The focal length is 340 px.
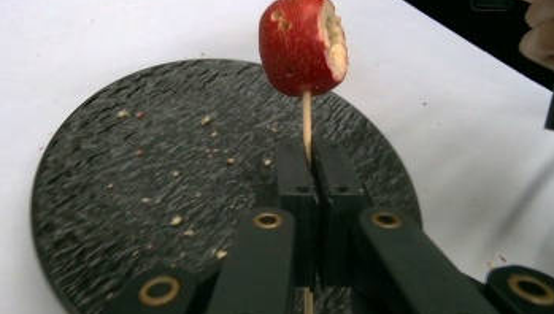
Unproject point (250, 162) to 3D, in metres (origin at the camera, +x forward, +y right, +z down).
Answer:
(0.216, -0.017, 0.003)

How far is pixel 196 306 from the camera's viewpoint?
0.189 feet

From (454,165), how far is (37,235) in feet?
0.912

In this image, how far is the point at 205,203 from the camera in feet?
0.621

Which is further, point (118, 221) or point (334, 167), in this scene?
point (118, 221)

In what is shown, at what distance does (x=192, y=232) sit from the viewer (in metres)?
0.176

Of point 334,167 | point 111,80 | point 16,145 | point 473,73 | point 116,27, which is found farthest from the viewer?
point 473,73

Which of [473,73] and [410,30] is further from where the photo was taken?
[410,30]

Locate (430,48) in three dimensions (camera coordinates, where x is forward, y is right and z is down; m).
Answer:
(0.411, 0.185, -0.131)

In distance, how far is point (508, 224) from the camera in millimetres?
248

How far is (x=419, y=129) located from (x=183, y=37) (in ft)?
0.735

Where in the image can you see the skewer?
[305,126]

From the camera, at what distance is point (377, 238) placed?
6.5cm

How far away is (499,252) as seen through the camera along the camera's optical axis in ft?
0.749

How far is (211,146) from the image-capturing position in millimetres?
217

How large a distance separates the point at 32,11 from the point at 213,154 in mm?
215

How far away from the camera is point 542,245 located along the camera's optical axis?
0.242 meters

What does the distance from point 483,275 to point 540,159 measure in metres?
0.163
